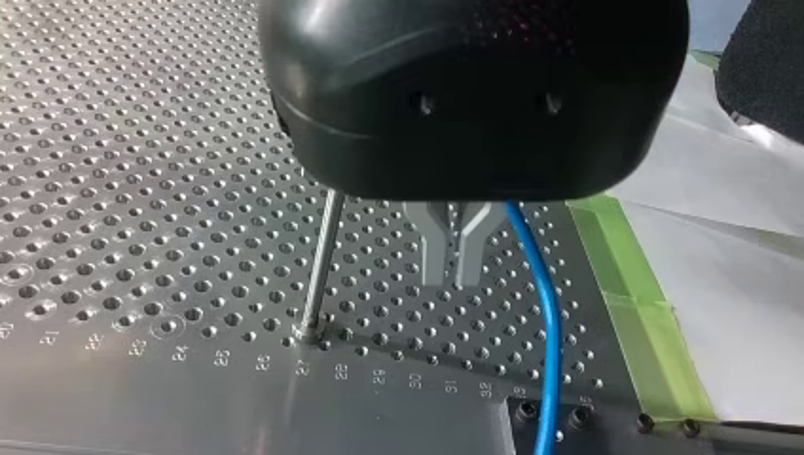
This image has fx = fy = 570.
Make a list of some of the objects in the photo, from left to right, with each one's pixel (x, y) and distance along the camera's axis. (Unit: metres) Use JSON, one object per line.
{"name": "metal rod", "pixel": [310, 328], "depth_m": 0.307}
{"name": "black metal bracket", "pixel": [577, 433], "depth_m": 0.305}
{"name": "green tape", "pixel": [662, 372], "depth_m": 0.358}
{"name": "white paper sheet", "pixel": [698, 162], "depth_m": 0.616}
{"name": "green tape", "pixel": [710, 59], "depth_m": 0.874}
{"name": "white paper sheet", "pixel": [736, 294], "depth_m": 0.438}
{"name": "black fabric object", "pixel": [761, 69], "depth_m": 0.738}

